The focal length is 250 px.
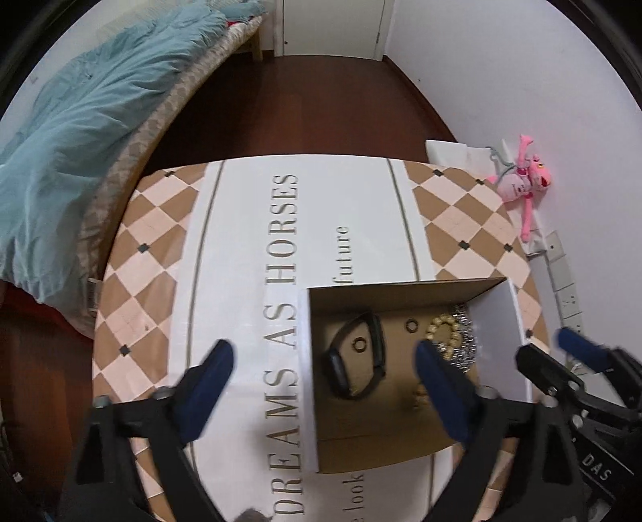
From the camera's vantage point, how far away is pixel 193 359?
0.633 feet

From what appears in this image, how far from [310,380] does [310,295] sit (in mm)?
58

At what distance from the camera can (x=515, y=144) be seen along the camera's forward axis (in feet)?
1.901

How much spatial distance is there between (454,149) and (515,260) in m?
0.624

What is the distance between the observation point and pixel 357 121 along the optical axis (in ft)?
3.448

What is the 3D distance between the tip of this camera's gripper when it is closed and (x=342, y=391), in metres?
0.064

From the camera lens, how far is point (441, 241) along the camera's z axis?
0.260m

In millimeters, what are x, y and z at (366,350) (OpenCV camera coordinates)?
(38, 68, 207)

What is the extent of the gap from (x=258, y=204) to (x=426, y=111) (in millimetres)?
1408

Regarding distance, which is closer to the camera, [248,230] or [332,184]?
[248,230]

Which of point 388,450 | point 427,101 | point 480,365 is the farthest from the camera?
point 427,101

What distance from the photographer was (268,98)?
1.106 meters

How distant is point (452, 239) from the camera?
26.3 centimetres

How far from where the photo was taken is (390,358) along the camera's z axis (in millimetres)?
206

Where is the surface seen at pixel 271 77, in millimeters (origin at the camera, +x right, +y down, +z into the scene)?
(-344, -1312, 1245)

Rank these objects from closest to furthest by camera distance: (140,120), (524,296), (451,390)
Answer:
(451,390) → (524,296) → (140,120)

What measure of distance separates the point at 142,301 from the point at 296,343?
0.170 metres

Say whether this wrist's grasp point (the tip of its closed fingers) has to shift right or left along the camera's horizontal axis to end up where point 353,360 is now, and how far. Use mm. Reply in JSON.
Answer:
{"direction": "right", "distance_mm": 27}

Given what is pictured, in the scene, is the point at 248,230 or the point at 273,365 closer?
the point at 273,365

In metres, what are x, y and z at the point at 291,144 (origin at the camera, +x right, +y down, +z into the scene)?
(-0.136, -0.548, 0.946)

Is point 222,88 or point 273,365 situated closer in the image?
point 273,365

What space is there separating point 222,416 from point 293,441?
0.212 ft

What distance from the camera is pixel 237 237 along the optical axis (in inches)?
9.62

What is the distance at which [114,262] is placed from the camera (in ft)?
0.726

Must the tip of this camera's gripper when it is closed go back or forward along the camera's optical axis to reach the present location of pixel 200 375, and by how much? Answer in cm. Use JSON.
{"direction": "back", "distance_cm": 4.9}

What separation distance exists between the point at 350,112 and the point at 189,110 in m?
0.930

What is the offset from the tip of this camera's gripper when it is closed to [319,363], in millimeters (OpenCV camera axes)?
(-3, 43, 69)
